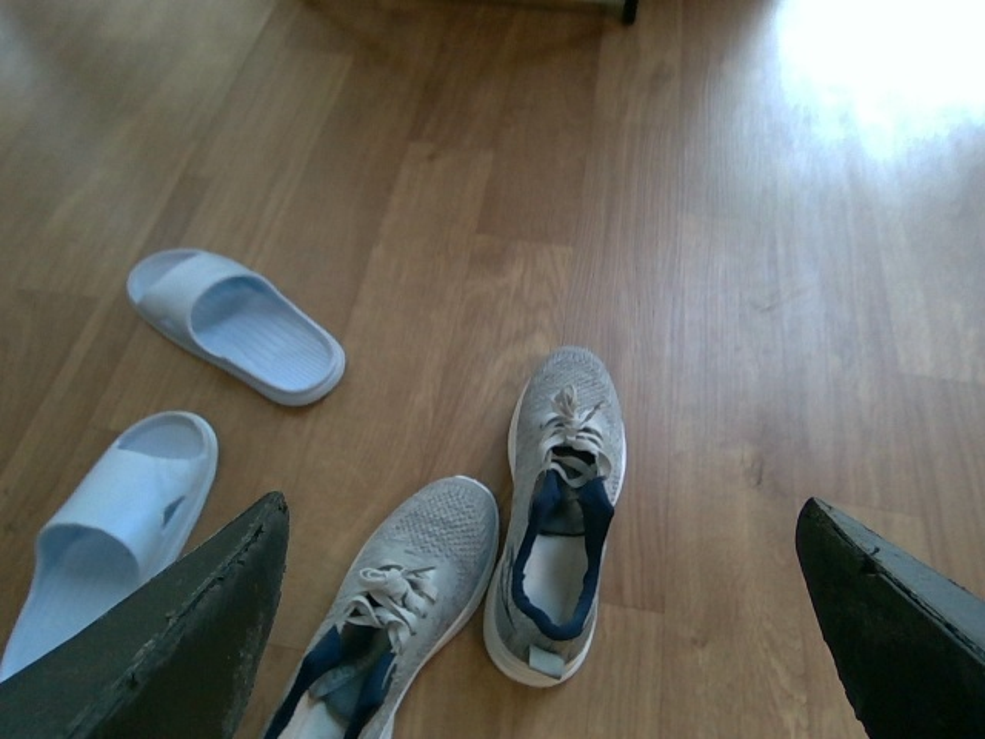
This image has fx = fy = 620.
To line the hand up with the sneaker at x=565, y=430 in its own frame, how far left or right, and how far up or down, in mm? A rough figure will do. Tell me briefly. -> The gripper should go 46 mm right and 198 mm down.
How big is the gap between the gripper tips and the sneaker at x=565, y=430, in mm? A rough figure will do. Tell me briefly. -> I'd put it at 368 mm.
